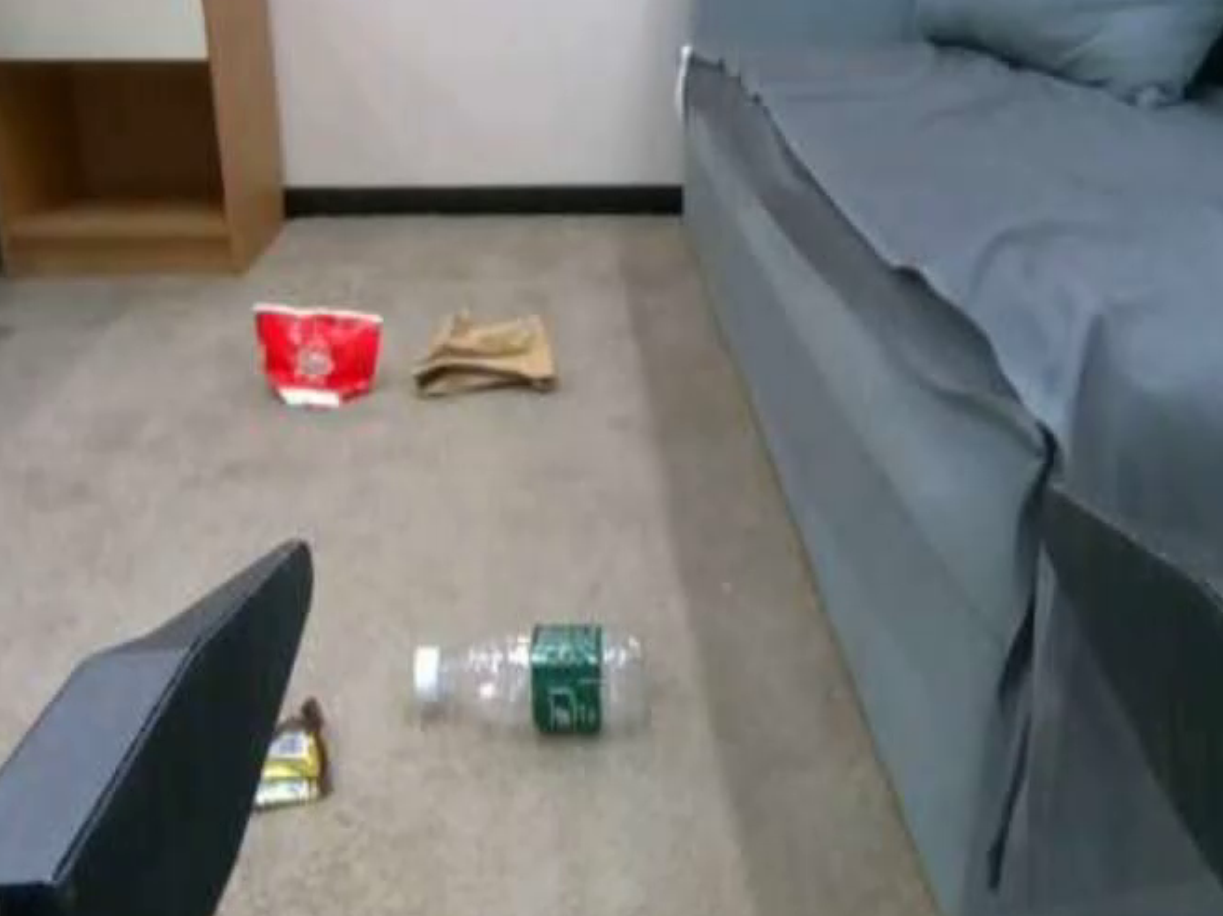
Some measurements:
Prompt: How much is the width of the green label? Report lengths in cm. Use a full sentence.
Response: The breadth of the green label is about 5.2 cm.

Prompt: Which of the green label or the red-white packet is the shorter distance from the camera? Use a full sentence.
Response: Comparing how far the green label and the red-white packet are from the camera, the nearer is the green label.

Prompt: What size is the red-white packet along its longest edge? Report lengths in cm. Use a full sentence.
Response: Measured end to end, the red-white packet is approximately 14.8 cm.

